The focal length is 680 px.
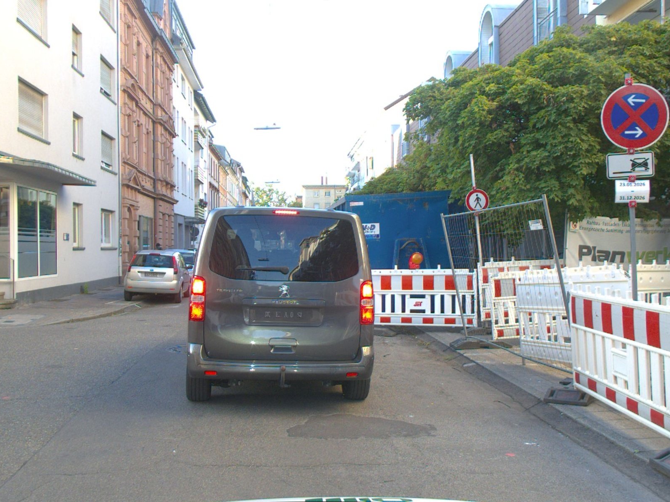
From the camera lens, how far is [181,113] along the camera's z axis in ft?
147

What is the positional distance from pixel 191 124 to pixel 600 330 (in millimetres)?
46544

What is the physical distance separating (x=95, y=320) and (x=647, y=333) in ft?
40.7

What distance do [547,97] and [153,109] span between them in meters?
27.3

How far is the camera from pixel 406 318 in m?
12.4

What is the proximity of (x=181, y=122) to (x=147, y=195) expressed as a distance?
44.1 feet

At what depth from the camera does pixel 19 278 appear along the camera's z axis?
56.1 feet

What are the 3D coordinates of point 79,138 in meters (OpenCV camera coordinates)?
(-8.68, -3.63, 22.78)

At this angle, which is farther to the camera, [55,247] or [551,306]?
[55,247]

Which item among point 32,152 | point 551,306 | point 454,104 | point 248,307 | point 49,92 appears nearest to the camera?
point 248,307

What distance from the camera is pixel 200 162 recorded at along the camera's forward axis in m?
55.9

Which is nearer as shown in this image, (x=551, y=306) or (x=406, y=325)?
(x=551, y=306)

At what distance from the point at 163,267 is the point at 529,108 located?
11.7m

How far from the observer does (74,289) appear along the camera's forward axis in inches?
852

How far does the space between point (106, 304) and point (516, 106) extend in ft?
38.3

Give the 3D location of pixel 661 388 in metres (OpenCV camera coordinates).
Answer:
(2.44, 0.98, 5.10)

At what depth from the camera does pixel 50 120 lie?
770 inches

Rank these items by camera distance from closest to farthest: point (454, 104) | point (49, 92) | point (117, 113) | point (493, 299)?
1. point (493, 299)
2. point (454, 104)
3. point (49, 92)
4. point (117, 113)

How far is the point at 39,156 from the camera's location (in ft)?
61.2

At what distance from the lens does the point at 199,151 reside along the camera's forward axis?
55918 mm

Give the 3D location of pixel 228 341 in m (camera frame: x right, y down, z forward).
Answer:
(-0.98, 0.80, 6.24)

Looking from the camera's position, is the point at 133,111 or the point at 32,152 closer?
the point at 32,152

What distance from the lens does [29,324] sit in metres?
14.2
